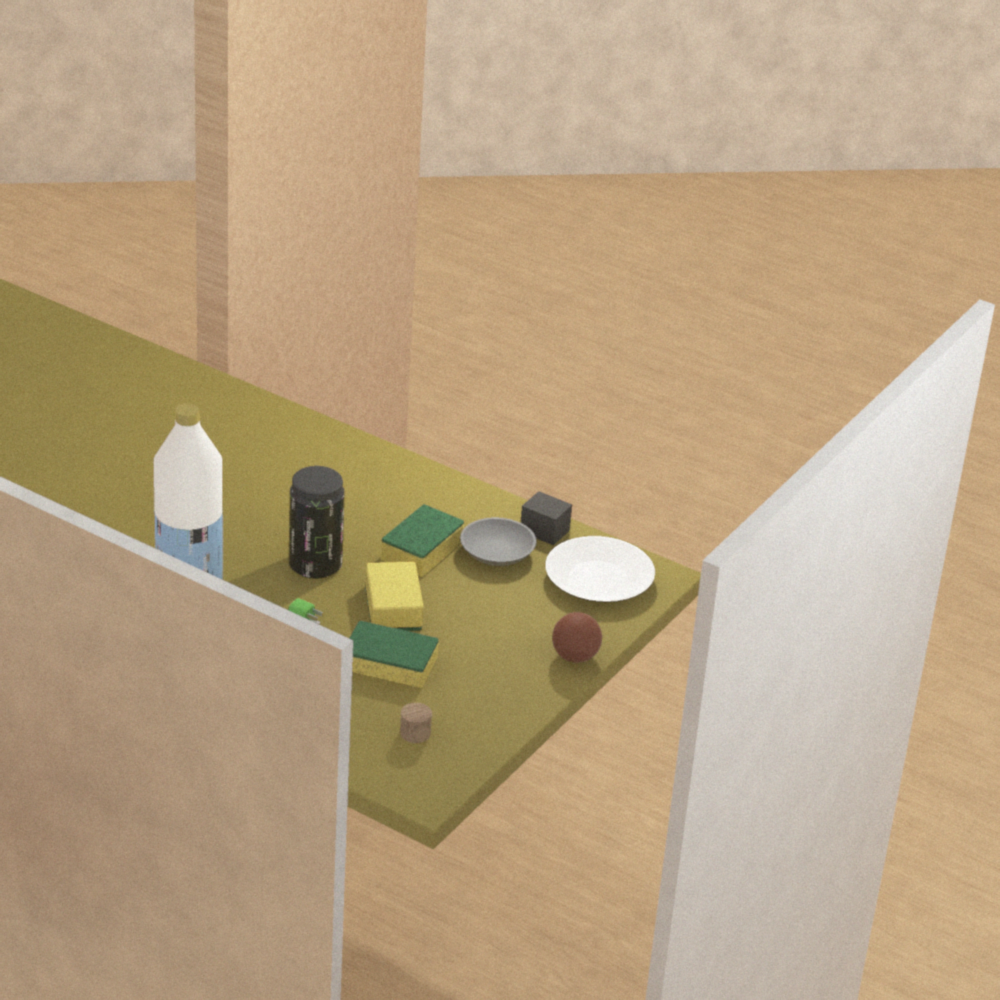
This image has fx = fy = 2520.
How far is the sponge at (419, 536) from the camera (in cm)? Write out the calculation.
Physical size ≈ 7.9 cm
Opposite edges: (405, 519), (440, 560)
Apparent size = √((440 − 405)² + (560 − 519)²) = 54 px
Distance = focal length × physical size ÷ apparent size = 2520 × 7.9 ÷ 54 = 368.7 cm
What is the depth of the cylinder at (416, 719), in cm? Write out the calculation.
Physical size ≈ 4.9 cm
Opposite edges: (416, 703), (416, 742)
Apparent size = 742 − 703 = 39 px
Distance = focal length × physical size ÷ apparent size = 2520 × 4.9 ÷ 39 = 316.6 cm
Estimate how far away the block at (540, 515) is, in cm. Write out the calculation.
Physical size ≈ 7.4 cm
Opposite edges: (521, 508), (569, 527)
Apparent size = √((569 − 521)² + (527 − 508)²) = 52 px
Distance = focal length × physical size ÷ apparent size = 2520 × 7.4 ÷ 52 = 358.6 cm
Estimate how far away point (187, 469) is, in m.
3.232
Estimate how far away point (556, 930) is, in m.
4.028
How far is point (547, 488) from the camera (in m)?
5.063
